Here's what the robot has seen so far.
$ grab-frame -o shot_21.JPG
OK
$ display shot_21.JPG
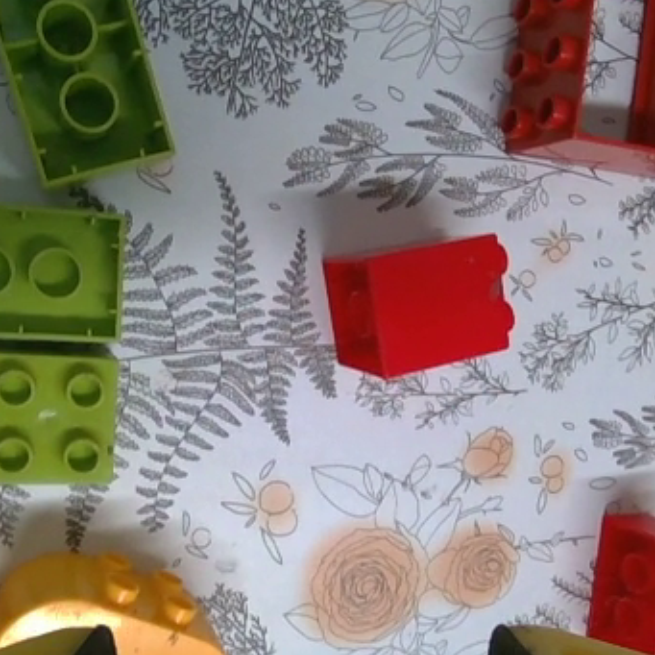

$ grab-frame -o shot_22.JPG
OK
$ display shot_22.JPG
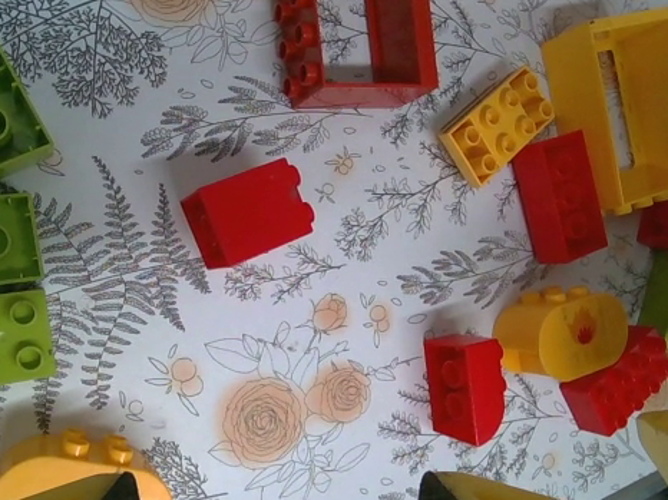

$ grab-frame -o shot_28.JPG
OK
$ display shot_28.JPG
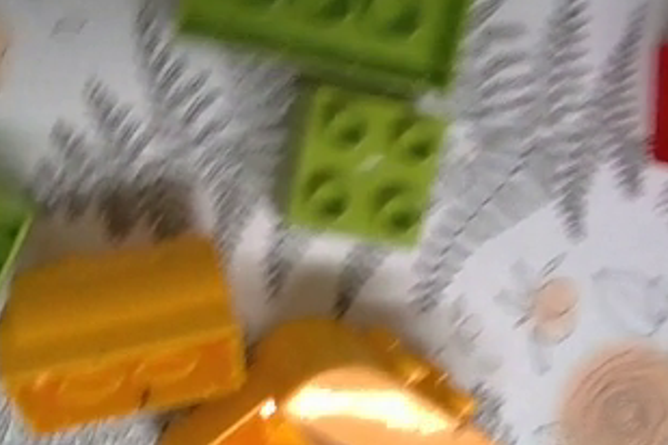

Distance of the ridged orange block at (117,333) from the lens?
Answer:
16.4 centimeters
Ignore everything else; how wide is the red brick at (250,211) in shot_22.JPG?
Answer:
3.1 centimeters
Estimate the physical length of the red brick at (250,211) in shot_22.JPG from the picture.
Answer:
4.7 centimeters
